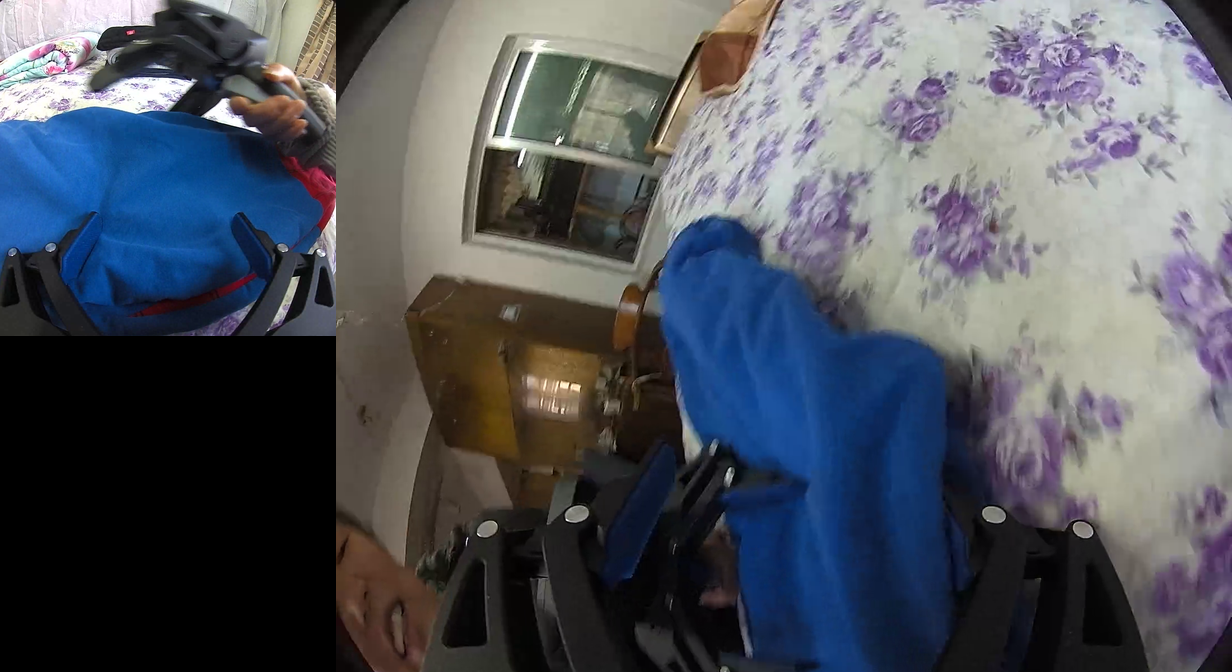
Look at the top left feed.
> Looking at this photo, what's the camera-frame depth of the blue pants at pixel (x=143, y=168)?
0.122 metres.
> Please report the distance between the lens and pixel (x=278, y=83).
0.108 metres.
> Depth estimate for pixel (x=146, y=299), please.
Depth: 0.070 metres.
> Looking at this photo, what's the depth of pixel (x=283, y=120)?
Depth: 0.111 metres.
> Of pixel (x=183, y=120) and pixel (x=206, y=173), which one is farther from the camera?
pixel (x=183, y=120)
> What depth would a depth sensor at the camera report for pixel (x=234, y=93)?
Roughly 0.131 metres from the viewpoint.
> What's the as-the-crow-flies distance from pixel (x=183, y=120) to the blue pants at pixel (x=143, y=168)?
Straight line: 0.069 metres.
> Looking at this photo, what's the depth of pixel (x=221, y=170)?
Approximately 0.140 metres.
